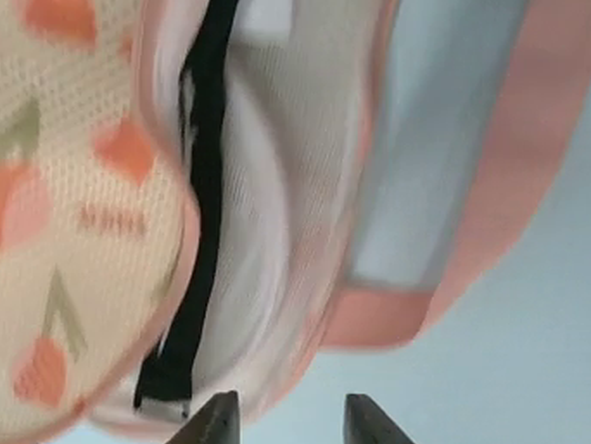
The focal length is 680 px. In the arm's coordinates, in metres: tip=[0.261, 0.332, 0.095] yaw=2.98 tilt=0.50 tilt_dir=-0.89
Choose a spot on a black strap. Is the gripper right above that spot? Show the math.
Black strap: pixel (168, 367)
Where the gripper would land: (372, 255)
Gap right in the picture ≈ -0.055 m
Gap up in the picture ≈ -0.031 m
Picture right, in the arm's axes = (cos(yaw), sin(yaw)) = (cos(2.98), sin(2.98)) = (-0.987, 0.161)
Picture up, in the arm's axes = (-sin(yaw), cos(yaw)) = (-0.161, -0.987)
Move = gap right × picture right + gap up × picture up = -0.055 × (-0.987, 0.161) + (-0.031) × (-0.161, -0.987) = (0.059, 0.022) m
New position = tip + move = (0.261, 0.332) + (0.059, 0.022) = (0.320, 0.354) m
Length of the move = √(0.059² + 0.022²) = 0.063 m
Lined up (within 0.02 m)? 0.063 ≥ 0.02, so no
